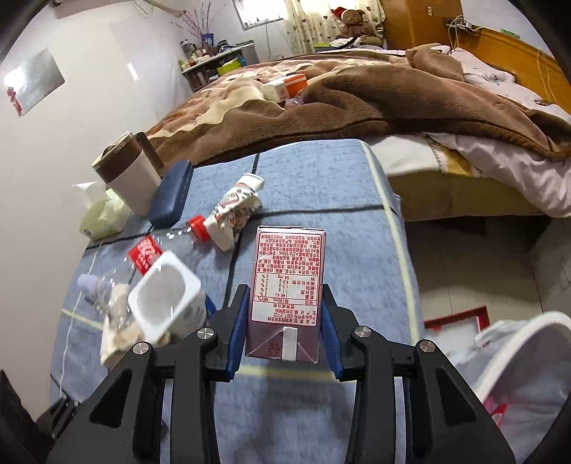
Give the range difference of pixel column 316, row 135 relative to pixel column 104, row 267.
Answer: Roughly 16.3 cm.
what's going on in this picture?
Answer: a black gripper is at a dark red printed carton on a blue-grey surface cluttered with used-looking containers, with a bed behind it.
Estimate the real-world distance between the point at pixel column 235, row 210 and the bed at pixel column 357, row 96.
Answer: 45.2 cm
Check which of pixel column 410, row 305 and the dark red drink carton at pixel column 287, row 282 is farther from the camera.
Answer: Pixel column 410, row 305.
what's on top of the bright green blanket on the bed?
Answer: the blanket's brown and cream, not bright green.
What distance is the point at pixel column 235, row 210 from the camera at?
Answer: It's 21.5 cm away.
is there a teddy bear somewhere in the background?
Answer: yes, there's a brown one sitting at the back of the room.
